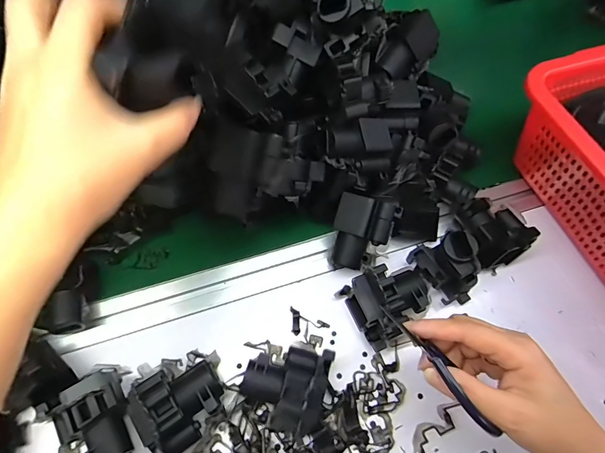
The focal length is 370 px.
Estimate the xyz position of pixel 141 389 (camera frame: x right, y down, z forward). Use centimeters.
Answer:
(-12.6, 12.7, 28.8)

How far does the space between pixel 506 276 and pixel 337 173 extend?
21.3cm

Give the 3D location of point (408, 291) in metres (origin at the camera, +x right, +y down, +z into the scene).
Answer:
(0.099, 0.061, 0.356)

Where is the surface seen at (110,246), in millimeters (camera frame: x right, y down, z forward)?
(-200, 21, 383)

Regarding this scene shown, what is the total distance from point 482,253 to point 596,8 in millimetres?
508

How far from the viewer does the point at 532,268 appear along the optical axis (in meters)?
0.402

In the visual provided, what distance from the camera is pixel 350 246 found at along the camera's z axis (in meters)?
0.372

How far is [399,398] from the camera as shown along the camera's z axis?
0.339 meters

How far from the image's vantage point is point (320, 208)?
0.405 meters

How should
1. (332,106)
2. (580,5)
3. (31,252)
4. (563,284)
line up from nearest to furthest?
(31,252) < (332,106) < (563,284) < (580,5)

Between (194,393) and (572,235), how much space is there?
414 mm

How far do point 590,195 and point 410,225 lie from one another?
0.168 m

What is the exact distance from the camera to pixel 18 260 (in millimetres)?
152

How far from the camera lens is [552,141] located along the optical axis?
0.386 metres

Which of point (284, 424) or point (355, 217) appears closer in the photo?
point (284, 424)

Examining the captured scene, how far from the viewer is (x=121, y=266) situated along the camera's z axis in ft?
1.265

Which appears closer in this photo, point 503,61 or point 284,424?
point 284,424

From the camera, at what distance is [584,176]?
1.198 feet

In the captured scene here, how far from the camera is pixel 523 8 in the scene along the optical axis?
0.641 m

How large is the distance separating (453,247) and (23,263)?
0.315 meters

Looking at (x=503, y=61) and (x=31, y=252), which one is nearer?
(x=31, y=252)

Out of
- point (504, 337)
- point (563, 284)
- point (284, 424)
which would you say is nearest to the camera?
point (504, 337)

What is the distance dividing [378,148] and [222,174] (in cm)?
15.6
